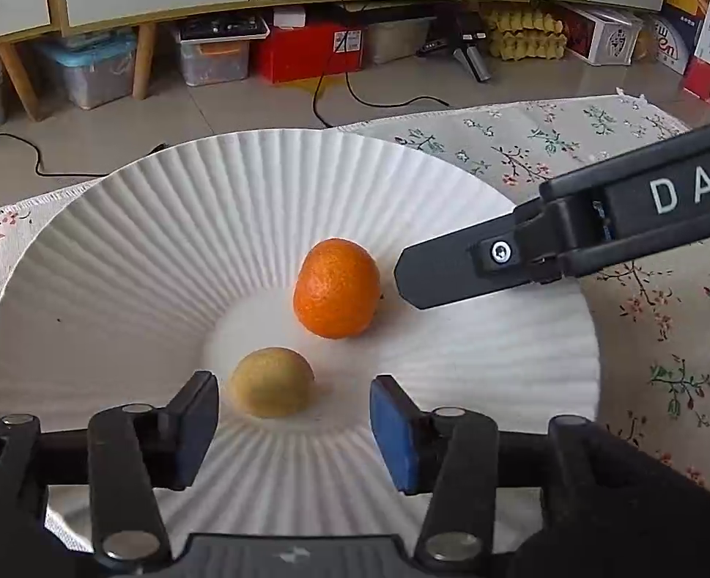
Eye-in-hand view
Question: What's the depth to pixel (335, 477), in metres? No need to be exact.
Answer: Close to 0.16 metres.

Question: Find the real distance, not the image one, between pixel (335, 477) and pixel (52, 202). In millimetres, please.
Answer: Just about 204 millimetres.

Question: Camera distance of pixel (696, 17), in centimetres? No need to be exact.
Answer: Looks like 145 centimetres.

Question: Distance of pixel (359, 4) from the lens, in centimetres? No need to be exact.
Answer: 104 centimetres.

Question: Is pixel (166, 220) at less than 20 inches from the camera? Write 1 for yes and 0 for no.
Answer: 1

